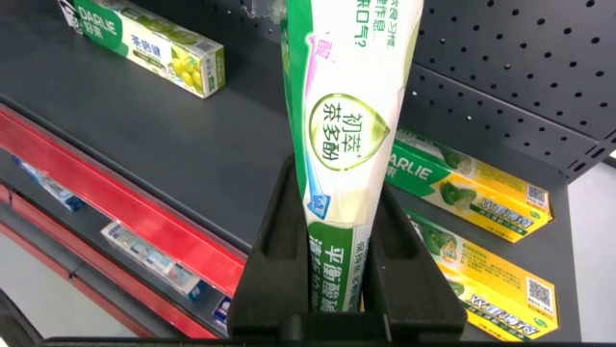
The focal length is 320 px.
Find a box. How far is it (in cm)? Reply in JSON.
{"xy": [503, 203], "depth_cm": 27.9}
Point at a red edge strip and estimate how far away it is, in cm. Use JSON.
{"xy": [185, 241], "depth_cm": 26.7}
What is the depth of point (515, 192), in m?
0.276
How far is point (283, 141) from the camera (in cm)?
33.9
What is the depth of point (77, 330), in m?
0.999
